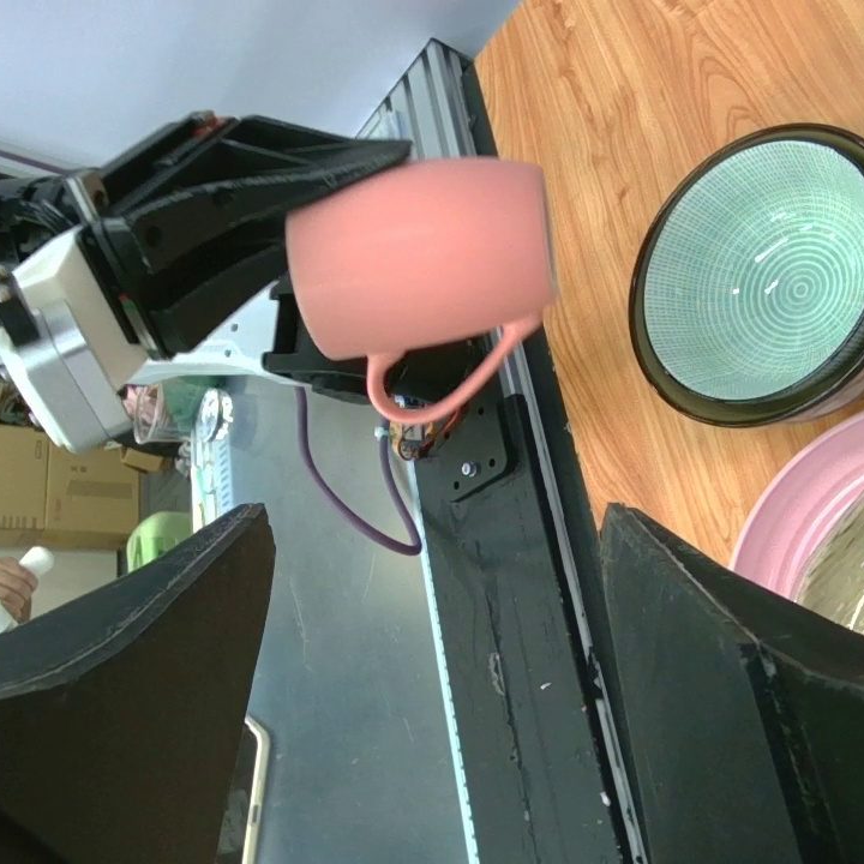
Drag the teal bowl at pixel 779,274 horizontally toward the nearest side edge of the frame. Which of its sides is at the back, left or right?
left
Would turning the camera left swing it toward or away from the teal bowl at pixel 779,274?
away from
